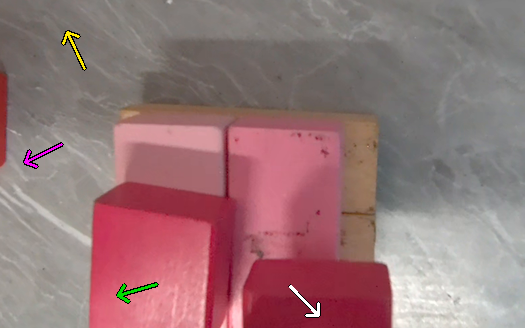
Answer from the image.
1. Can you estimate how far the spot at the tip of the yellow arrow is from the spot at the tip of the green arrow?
8.2 cm
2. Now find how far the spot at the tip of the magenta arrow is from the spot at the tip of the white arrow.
12.0 cm
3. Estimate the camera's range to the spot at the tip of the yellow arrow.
15.1 cm
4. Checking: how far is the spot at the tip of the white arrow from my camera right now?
9.2 cm
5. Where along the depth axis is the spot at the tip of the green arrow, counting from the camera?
11.5 cm
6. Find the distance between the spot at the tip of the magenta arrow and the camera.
16.6 cm
